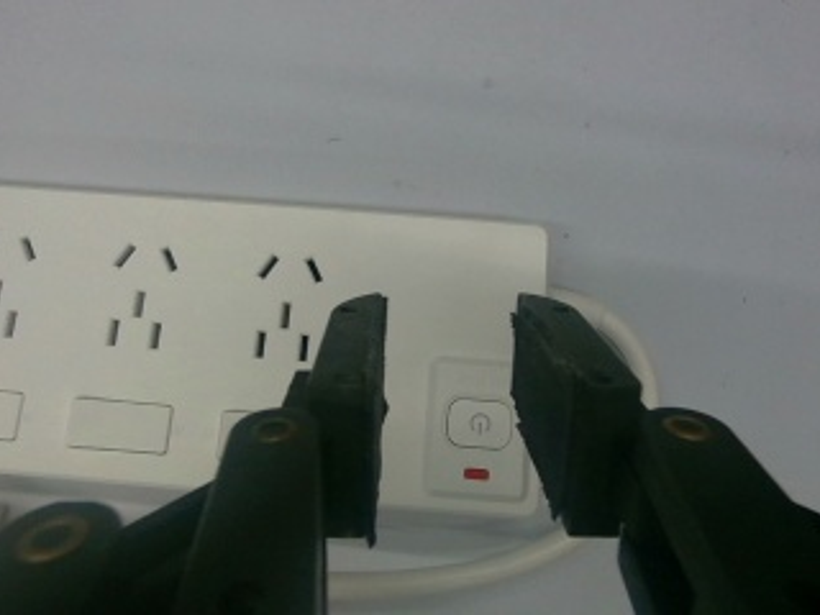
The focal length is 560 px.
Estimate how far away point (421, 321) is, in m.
0.161
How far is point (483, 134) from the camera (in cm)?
19.7
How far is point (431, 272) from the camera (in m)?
0.164
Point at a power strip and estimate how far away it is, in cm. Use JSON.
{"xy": [88, 321], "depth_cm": 16.2}
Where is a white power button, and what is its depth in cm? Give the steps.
Pixel: (480, 418)
Opposite edges: (477, 446), (481, 400)
Apparent size = sqrt((481 - 477)^2 + (446 - 400)^2) = 46 px
Actual size ≈ 1.3 cm
Distance from the camera = focal length * actual size / apparent size = 560 * 1.3 / 46 = 15.8 cm
